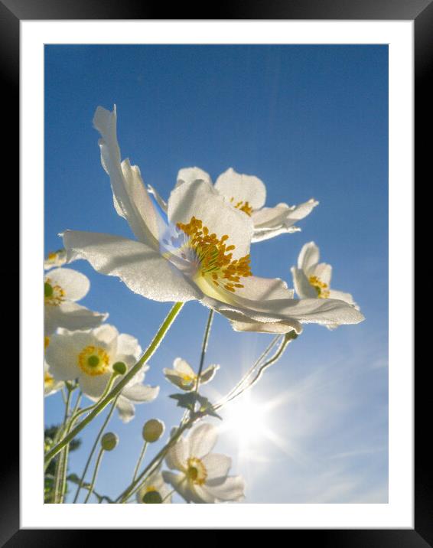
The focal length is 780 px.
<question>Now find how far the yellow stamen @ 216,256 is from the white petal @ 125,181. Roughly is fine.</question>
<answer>3 centimeters</answer>
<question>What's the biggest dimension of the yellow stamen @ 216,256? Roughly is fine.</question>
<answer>2 centimeters</answer>
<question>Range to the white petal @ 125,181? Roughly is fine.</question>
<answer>17 centimeters</answer>
